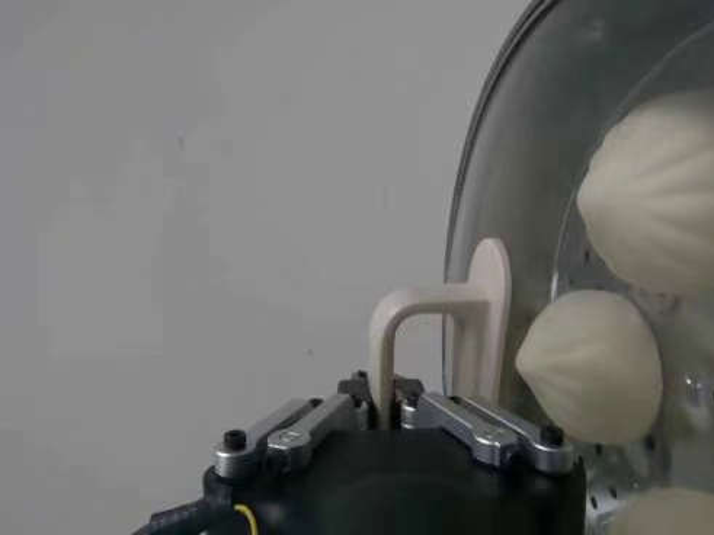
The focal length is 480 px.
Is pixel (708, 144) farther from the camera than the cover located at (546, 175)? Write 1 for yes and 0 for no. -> 0
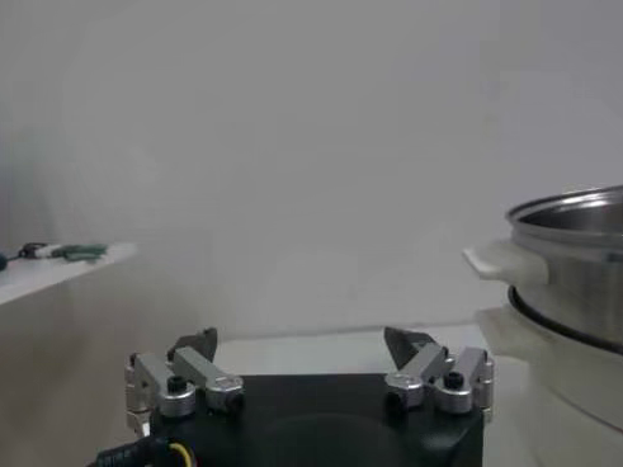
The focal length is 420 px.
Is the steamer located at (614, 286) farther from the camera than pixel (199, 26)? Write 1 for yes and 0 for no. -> 0
